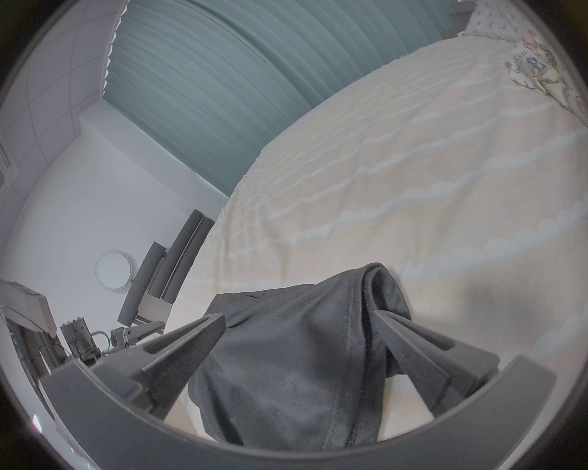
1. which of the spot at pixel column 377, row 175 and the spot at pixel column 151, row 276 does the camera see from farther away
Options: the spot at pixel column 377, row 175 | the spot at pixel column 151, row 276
the spot at pixel column 151, row 276
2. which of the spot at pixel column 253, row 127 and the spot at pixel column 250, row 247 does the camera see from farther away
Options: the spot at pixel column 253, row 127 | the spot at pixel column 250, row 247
the spot at pixel column 253, row 127
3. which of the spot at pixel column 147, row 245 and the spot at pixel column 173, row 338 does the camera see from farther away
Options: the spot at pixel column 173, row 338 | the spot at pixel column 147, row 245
the spot at pixel column 147, row 245
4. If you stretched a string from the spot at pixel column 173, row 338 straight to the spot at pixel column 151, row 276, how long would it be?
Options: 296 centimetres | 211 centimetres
211 centimetres
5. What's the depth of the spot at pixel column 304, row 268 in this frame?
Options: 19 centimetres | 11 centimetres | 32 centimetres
19 centimetres
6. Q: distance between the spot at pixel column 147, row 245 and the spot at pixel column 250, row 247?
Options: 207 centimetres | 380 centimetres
207 centimetres
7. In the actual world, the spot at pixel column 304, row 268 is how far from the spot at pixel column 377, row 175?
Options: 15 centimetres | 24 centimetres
15 centimetres
